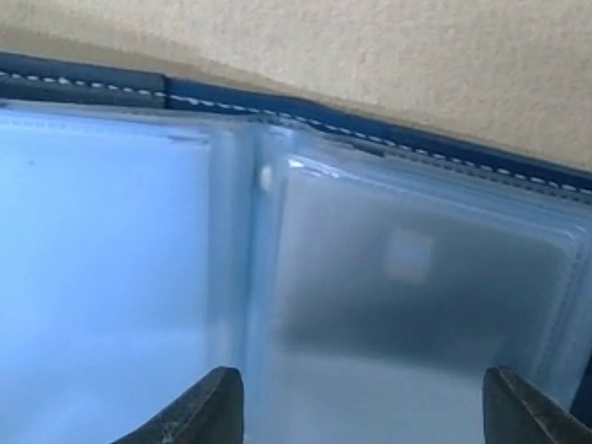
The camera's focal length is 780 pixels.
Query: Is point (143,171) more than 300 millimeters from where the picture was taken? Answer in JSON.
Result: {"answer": false}
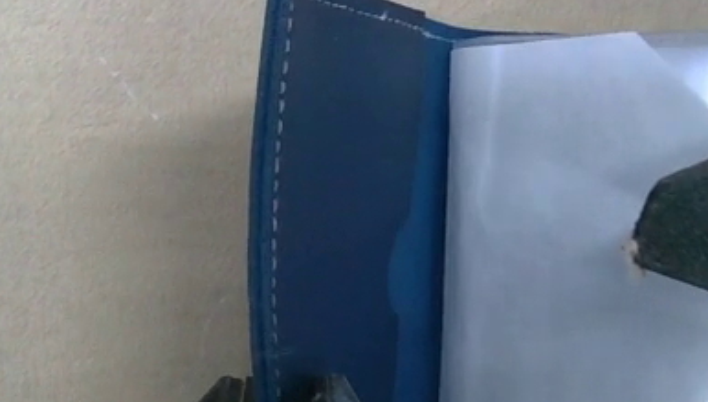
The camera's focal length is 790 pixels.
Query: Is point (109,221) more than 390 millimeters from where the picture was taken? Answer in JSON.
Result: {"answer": false}
